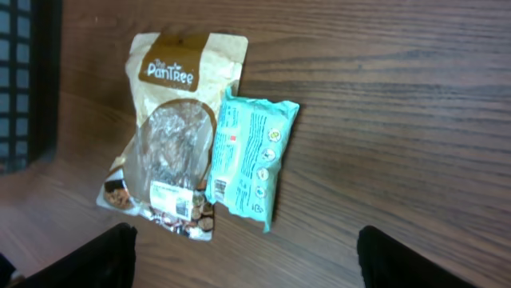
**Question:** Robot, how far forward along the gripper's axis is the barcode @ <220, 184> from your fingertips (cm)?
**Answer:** Approximately 15.4 centimeters.

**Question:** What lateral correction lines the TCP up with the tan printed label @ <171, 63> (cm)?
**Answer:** Estimate: 8.9 centimeters to the left.

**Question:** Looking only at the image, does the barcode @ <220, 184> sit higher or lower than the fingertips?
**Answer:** In the image, the barcode @ <220, 184> appears higher than the fingertips.

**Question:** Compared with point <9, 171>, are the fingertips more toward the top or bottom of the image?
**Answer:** The fingertips are closer to the bottom edge than point <9, 171>.

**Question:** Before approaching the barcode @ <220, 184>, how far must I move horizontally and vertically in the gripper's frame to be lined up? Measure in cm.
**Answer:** Move 3.4 centimeters to the left and 7.9 centimeters down.

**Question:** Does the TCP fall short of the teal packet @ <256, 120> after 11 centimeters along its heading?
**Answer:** yes

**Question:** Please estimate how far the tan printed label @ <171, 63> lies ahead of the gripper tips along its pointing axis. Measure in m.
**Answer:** That'd be 0.213 meters.

